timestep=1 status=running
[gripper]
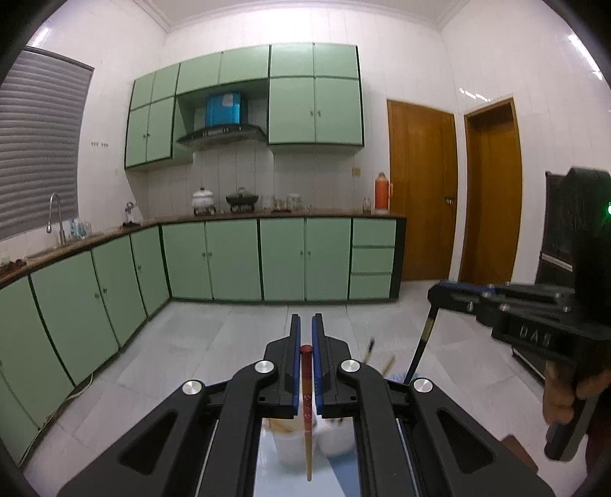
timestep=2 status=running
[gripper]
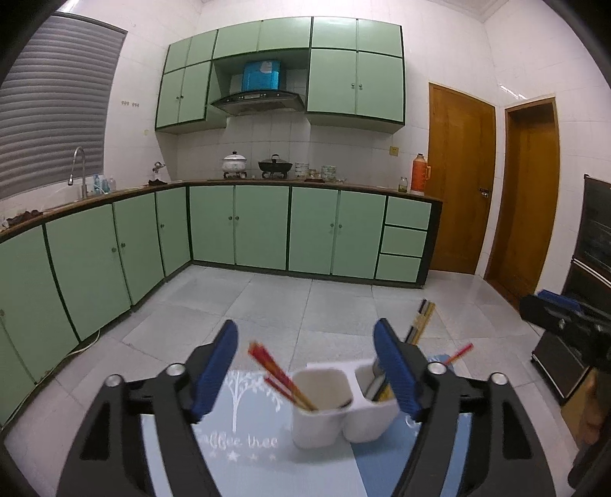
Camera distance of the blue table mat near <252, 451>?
0.25 m
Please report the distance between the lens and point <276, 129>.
2.05 m
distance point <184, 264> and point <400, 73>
2.53 m
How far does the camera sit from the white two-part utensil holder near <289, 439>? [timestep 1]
0.27 m
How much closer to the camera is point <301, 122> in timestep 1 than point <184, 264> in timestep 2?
0.30 m
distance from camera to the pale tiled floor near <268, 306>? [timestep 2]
1.54 m
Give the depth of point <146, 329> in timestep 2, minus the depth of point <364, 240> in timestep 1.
-0.70 m
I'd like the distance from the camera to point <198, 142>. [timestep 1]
1.78 m
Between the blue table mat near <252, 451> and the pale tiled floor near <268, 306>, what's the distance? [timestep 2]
1.30 m
